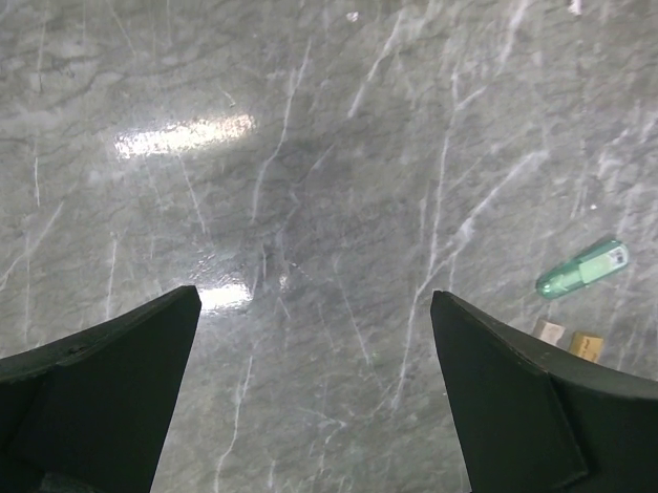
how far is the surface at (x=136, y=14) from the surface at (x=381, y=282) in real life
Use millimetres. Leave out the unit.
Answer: 250
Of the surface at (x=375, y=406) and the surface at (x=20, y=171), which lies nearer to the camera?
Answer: surface at (x=20, y=171)
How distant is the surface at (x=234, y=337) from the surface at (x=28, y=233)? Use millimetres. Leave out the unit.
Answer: 156
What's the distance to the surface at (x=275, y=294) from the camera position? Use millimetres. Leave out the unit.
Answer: 314
